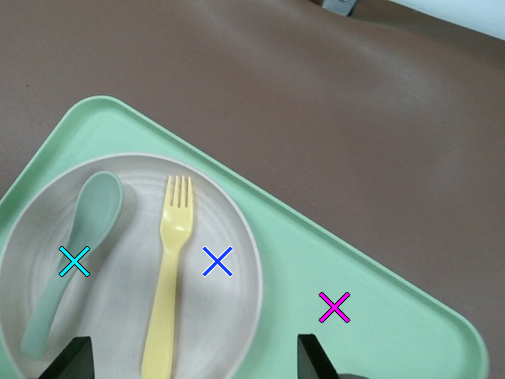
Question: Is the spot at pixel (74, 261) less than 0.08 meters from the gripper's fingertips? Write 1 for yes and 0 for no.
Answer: 0

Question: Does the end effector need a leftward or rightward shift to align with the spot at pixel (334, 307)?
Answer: Right.

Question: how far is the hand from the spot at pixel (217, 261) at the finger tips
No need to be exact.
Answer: About 0.11 meters.

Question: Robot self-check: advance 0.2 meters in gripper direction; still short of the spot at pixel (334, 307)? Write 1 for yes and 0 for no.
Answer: 0

